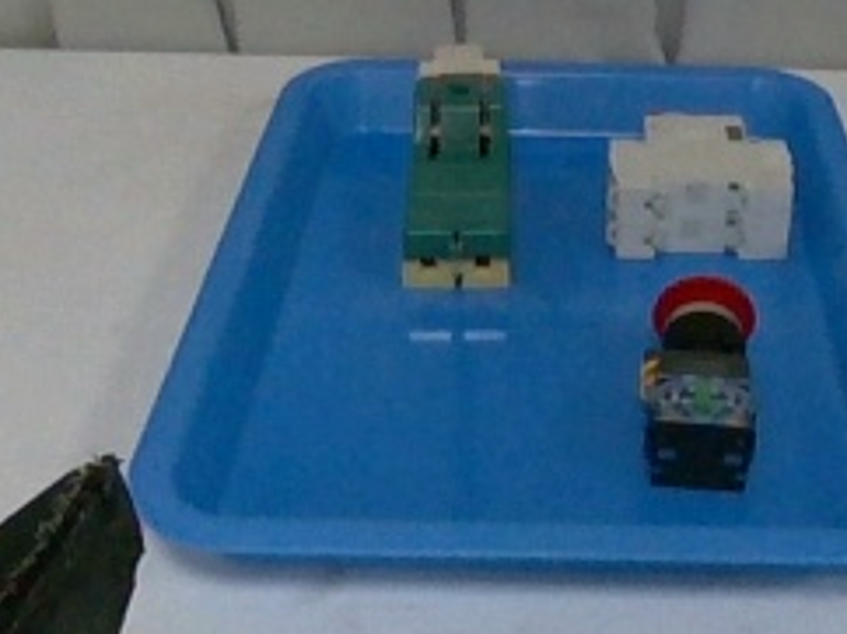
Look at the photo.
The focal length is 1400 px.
the blue tray at pixel column 348, row 411 to the white breaker at pixel column 698, row 183 straight line: 6.8 in
the white breaker breadth: 3.0 in
